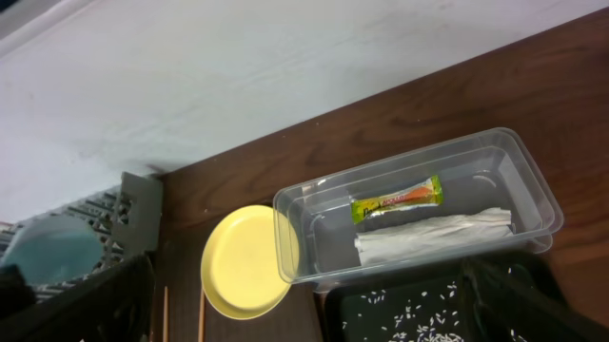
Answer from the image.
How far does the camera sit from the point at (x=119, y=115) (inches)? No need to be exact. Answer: approx. 21 inches
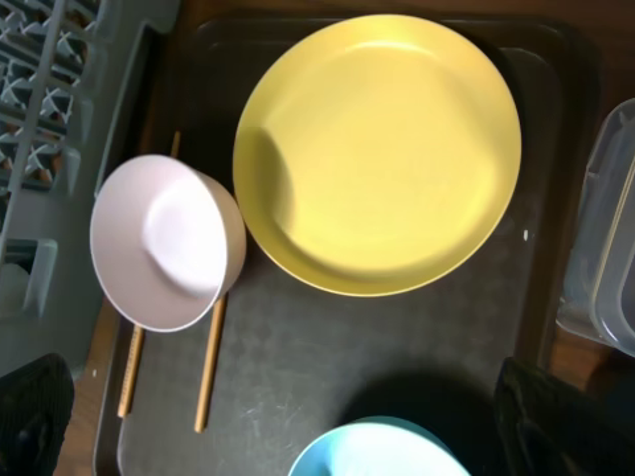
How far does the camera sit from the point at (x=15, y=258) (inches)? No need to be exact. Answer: approx. 11 inches
